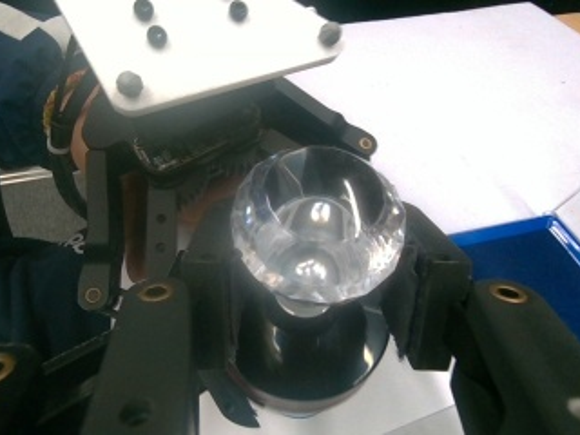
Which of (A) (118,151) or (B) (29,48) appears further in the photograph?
(B) (29,48)

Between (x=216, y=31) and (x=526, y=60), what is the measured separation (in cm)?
42.6

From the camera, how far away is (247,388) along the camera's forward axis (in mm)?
92

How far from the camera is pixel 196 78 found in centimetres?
9.3

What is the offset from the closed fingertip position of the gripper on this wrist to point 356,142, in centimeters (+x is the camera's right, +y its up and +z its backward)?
(2.2, 3.7, -5.0)

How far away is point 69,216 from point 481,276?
1207 millimetres

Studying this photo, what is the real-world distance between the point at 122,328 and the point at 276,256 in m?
0.029

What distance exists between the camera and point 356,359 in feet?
0.305

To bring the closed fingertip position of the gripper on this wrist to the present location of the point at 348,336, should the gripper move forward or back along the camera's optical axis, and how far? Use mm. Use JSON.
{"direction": "back", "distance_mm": 19}

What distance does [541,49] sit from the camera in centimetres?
42.5

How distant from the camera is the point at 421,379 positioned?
202 mm

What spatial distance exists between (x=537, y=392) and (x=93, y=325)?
264 millimetres

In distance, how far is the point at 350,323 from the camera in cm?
9.4

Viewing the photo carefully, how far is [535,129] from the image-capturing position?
1.110 feet

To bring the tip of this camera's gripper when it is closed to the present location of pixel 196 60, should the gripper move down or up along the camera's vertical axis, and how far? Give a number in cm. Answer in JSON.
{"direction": "up", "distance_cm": 4.4}

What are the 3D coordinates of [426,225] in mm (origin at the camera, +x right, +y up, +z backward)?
(30, -2, -89)

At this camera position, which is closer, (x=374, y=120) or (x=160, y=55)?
(x=160, y=55)

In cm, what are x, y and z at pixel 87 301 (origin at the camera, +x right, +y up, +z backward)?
(-6.9, -2.9, -13.1)

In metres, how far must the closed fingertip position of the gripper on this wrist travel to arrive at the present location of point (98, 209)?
0.074

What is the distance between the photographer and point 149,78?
0.090 metres

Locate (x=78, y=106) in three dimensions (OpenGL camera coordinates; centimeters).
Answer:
(-10.1, 5.3, -18.3)

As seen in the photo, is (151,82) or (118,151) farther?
(118,151)

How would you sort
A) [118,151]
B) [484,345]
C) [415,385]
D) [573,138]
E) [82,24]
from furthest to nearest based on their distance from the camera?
[573,138], [415,385], [118,151], [82,24], [484,345]

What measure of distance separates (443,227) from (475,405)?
0.707ft

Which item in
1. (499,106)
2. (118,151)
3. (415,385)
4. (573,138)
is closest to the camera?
(118,151)

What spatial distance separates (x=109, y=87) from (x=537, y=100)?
39.3cm

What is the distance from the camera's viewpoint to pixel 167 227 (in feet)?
0.454
